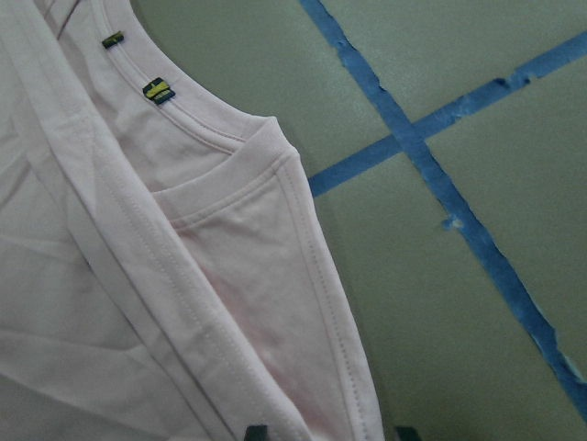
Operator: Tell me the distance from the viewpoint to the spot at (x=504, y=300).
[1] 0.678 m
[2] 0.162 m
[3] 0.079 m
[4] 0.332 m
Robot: [2]
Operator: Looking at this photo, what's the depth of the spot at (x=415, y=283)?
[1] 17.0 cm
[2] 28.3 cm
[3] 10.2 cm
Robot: [1]
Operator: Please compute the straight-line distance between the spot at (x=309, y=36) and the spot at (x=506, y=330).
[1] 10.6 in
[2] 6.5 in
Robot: [2]
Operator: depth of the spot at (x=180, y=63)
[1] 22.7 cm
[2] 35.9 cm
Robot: [1]
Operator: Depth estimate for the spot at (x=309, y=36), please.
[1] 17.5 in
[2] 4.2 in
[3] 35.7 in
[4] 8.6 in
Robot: [4]
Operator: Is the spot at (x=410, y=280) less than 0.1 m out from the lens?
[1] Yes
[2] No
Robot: [2]
